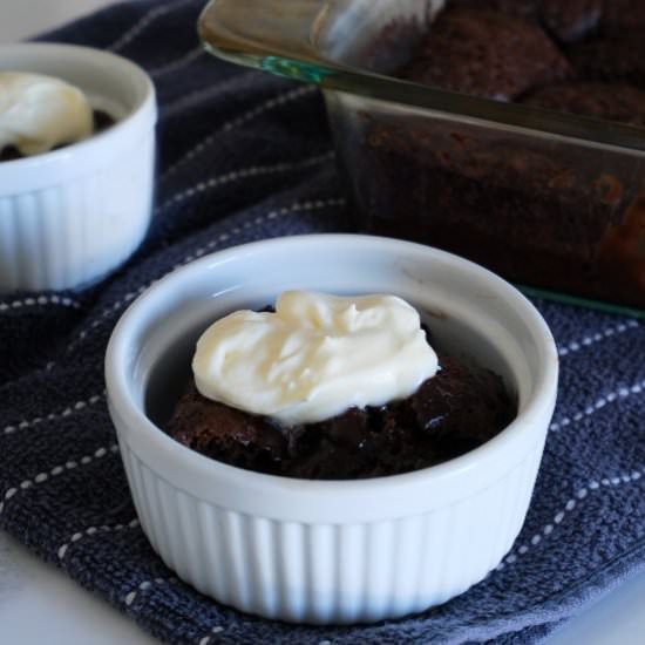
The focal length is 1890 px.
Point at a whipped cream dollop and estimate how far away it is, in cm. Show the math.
Position in the image: (314, 357)
Edge pixels: (192, 368), (429, 347)
Size in pixels = √((429 - 192)² + (368 - 347)²) = 238 px
True size ≈ 5.1 cm
Distance = focal length · true size / size in pixels = 1890 · 5.1 / 238 = 40.5 cm
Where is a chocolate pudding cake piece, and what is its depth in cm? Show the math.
Position in the image: (355, 430)
Edge pixels: (169, 434), (514, 413)
Size in pixels = √((514 - 169)² + (434 - 413)²) = 346 px
True size ≈ 7.3 cm
Distance = focal length · true size / size in pixels = 1890 · 7.3 / 346 = 39.9 cm
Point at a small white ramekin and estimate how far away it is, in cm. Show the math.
Position in the image: (331, 517)
Edge pixels: (120, 443), (542, 440)
Size in pixels = √((542 - 120)² + (443 - 440)²) = 422 px
True size ≈ 8.9 cm
Distance = focal length · true size / size in pixels = 1890 · 8.9 / 422 = 39.9 cm
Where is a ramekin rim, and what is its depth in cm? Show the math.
Position in the image: (301, 483)
Edge pixels: (108, 374), (555, 381)
Size in pixels = √((555 - 108)² + (381 - 374)²) = 447 px
True size ≈ 9.3 cm
Distance = focal length · true size / size in pixels = 1890 · 9.3 / 447 = 39.3 cm
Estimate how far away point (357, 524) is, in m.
0.38
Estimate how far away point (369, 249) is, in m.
0.45
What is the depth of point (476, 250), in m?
0.52
